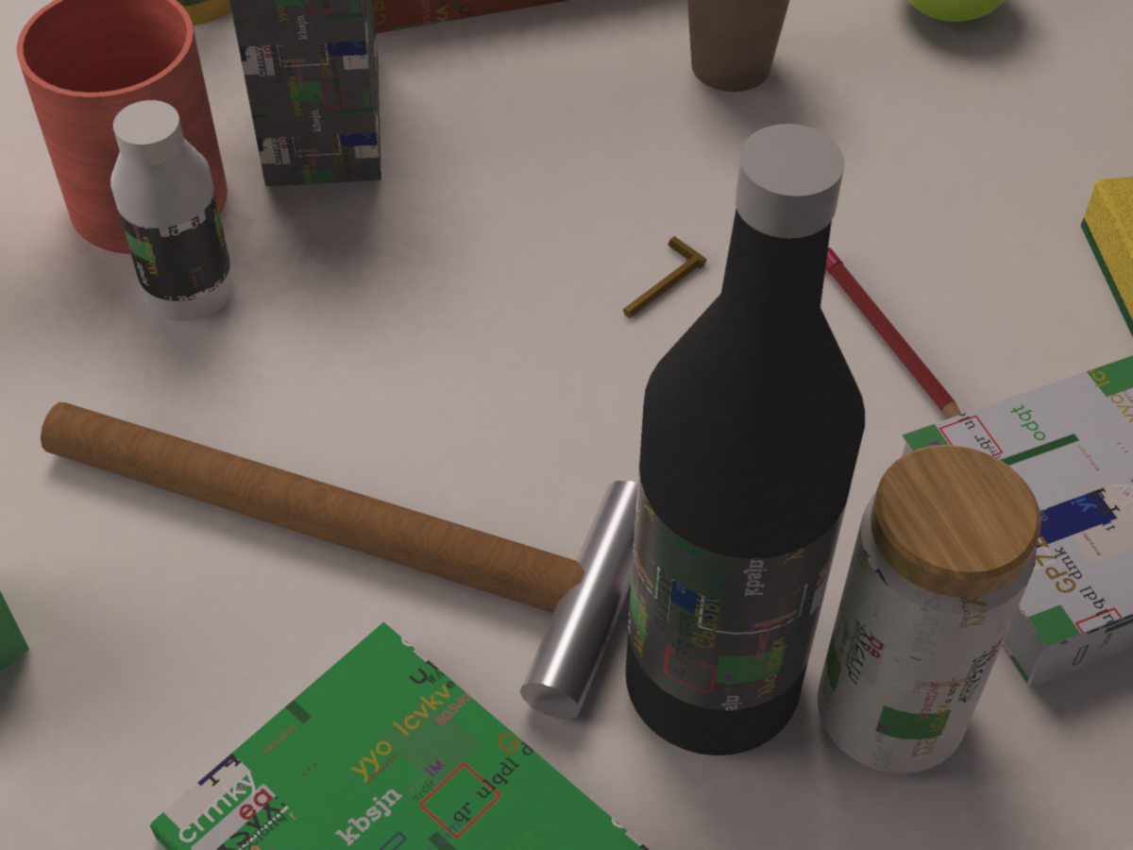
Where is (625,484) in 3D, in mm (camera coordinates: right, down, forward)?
(27, 27, 741)

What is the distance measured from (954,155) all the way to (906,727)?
15.21 inches

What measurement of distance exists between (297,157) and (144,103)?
4.83 inches

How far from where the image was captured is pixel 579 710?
2.249ft

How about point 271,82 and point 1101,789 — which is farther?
point 271,82

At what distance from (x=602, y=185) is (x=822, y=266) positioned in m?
0.41

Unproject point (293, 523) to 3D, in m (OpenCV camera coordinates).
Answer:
(-0.123, 0.044, 0.740)

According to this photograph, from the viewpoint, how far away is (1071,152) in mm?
914

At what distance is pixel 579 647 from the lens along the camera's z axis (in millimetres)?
690

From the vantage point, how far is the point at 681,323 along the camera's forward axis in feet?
2.74

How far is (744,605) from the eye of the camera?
59.4 centimetres

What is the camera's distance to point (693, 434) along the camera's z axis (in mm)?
540

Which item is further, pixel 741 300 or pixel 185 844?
pixel 185 844

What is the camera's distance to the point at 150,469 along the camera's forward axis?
0.75 metres

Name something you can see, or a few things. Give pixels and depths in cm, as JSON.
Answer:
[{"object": "bottle", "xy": [170, 214], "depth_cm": 77.6}, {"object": "hex key", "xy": [669, 279], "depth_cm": 84.6}]

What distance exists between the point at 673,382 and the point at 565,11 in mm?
501

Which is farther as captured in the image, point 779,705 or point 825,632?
point 825,632

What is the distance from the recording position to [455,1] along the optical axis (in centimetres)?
97.0
